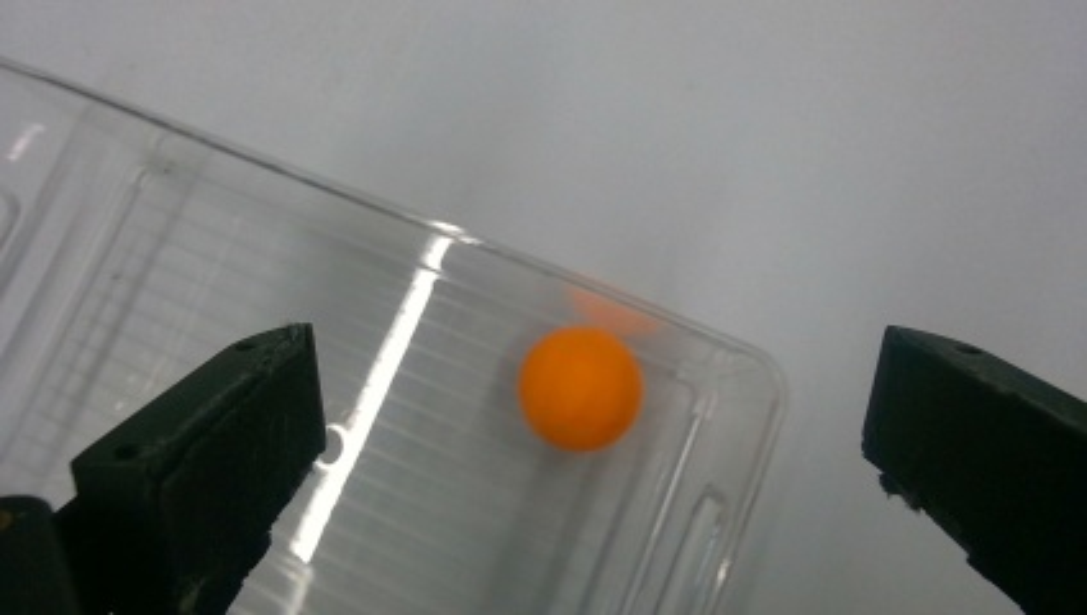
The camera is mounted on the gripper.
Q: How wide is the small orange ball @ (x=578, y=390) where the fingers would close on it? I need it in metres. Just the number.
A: 0.039
